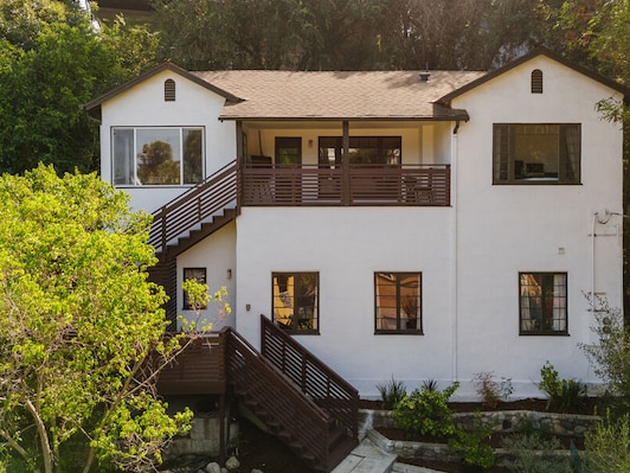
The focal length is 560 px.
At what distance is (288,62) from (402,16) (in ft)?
19.6

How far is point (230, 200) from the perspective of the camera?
45.5 feet

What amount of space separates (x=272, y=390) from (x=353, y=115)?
6.68m

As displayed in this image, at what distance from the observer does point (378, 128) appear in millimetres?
15949

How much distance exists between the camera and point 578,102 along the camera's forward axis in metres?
13.6

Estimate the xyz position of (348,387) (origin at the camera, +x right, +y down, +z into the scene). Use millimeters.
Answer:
(741, 3280, 12333)

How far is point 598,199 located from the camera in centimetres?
1371

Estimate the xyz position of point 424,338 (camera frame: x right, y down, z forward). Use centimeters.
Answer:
(270, 250, 1379)

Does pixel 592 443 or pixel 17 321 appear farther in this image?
pixel 592 443

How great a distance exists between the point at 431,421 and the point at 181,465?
17.8 feet

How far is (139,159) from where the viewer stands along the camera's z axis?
15.1m

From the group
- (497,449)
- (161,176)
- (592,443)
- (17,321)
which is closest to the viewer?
(17,321)

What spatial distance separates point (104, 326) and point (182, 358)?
4.24 m

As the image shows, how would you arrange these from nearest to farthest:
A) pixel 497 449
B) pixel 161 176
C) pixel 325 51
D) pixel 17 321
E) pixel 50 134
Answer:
pixel 17 321 → pixel 497 449 → pixel 161 176 → pixel 50 134 → pixel 325 51

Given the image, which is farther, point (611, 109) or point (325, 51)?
point (325, 51)

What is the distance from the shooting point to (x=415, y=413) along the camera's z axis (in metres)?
12.3

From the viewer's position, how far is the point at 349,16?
1032 inches

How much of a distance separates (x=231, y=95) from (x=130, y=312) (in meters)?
7.72

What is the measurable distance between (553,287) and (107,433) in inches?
418

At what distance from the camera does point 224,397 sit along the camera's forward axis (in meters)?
12.1

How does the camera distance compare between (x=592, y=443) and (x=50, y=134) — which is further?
(x=50, y=134)

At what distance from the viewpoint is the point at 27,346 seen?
709 cm

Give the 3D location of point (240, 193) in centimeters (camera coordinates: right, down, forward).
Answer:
(-181, -105, 1379)
